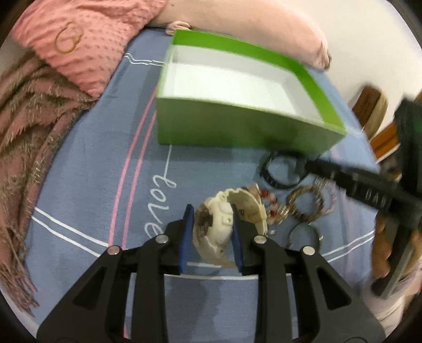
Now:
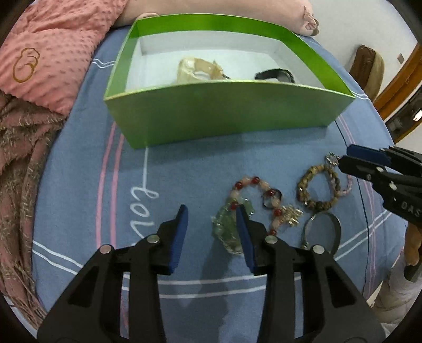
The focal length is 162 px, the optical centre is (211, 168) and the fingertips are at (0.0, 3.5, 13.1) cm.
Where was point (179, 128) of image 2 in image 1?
[203, 135]
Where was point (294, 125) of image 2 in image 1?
[292, 149]
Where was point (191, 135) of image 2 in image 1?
[210, 143]
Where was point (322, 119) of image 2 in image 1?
[317, 148]
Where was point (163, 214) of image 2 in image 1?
[177, 202]
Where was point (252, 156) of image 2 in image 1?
[255, 169]
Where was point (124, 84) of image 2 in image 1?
[165, 87]
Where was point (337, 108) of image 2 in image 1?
[331, 140]
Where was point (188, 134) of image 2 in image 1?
[207, 141]
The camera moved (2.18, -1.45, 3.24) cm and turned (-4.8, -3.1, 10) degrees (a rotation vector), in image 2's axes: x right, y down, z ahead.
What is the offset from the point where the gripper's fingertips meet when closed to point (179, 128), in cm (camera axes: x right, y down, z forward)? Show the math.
Same point in image 1: (203, 135)
Lens distortion: small
With the camera's turn undone = (203, 135) rotated by (4.8, 3.1, -10) degrees = (205, 122)
Shift in x = 205 − 179 = 26 px
Pixels from centre = 205 − 211 = -6 px
Depth = (focal length × move right − pixels from centre × move ahead) ÷ shift = (162 × 2.18 − (-6) × 3.24) ÷ 26 = (353.16 − (-19.44)) ÷ 26 = 372.6 ÷ 26 = 14.3 cm
Right of the camera = (x − centre x) × depth ÷ focal length = (179 − 211) × 14.3 ÷ 162 = -2.8 cm
Down from the camera = (y − centre y) × depth ÷ focal length = (128 − 168) × 14.3 ÷ 162 = -3.5 cm
Offset = (right, down, depth) − fingertips = (-2.8, -3.5, 14.3) − (0.0, 3.5, 13.1) = (-2.8, -7.0, 1.2) cm
If I closed now, would that point be between the fingertips? no
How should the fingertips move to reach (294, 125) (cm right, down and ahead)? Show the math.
Same point in image 1: (292, 149)
Lens distortion: too large to triangulate
Depth ≈ 17.8 cm
Right of the camera ≈ 10.4 cm
Down from the camera ≈ -5.3 cm
Offset = (right, down, depth) − fingertips = (10.4, -5.3, 17.8) − (0.0, 3.5, 13.1) = (10.4, -8.8, 4.7) cm
If I closed now, would that point be between the fingertips? no
